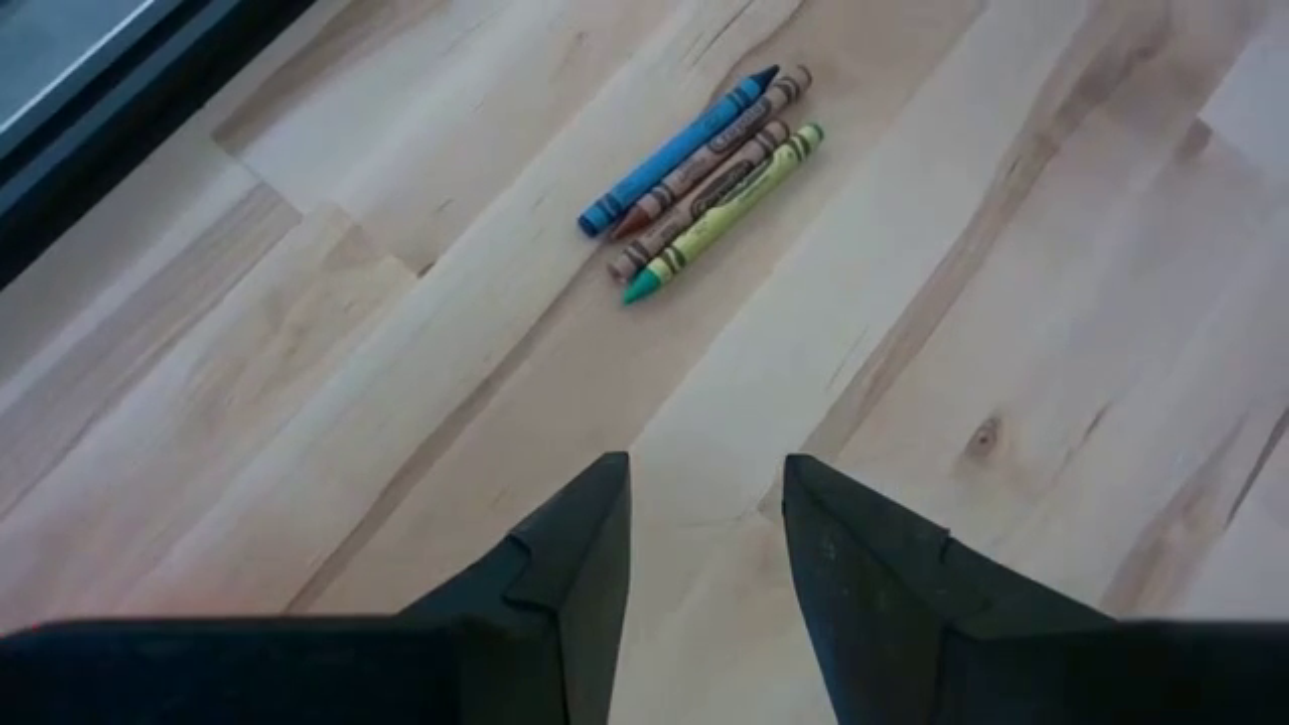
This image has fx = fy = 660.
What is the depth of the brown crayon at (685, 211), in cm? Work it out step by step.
Real size ~ 8.1 cm
Edges: (612, 276), (784, 124)
Size in pixels = sqrt((784 - 612)**2 + (276 - 124)**2) = 230 px
Distance = focal length * real size / size in pixels = 660 * 8.1 / 230 = 23.2 cm
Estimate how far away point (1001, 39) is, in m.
0.245
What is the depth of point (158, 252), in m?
0.210
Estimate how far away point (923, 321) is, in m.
0.224
